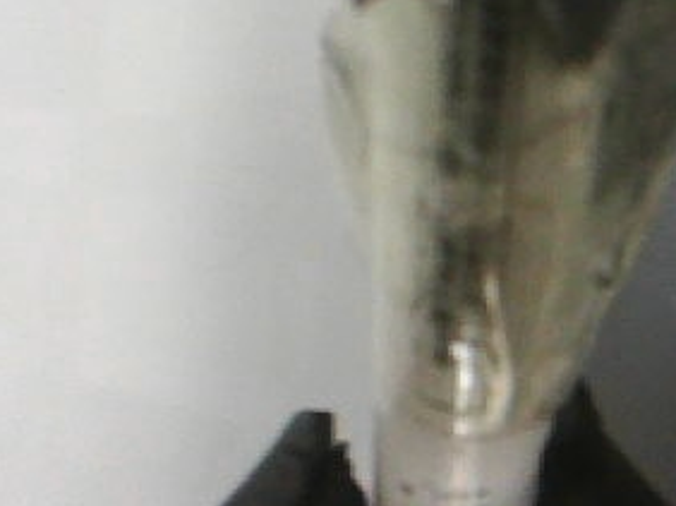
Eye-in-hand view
Question: distance from camera to the spot at pixel (598, 94) in mm? Leave out the unit.
Answer: 77

Question: How far is the spot at pixel (442, 411) from where the picture was taken in mm? Leave out the unit.
Answer: 91

Question: Check whether the distance from the camera to the spot at pixel (672, 53) is below 170 millimeters. Reply YES or NO.
Answer: YES

